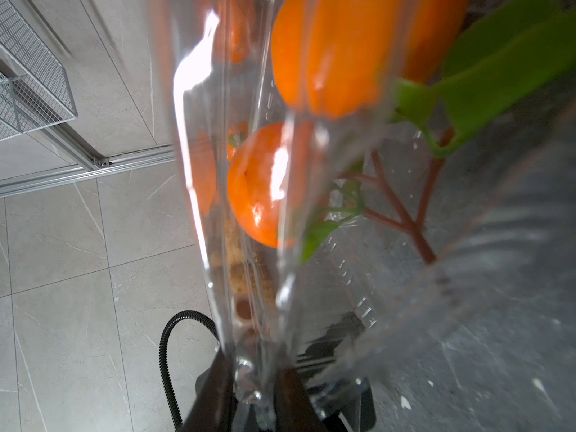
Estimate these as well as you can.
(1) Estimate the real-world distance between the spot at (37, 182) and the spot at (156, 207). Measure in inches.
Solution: approximately 13.6 in
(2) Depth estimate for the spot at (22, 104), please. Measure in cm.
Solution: approximately 33.8 cm
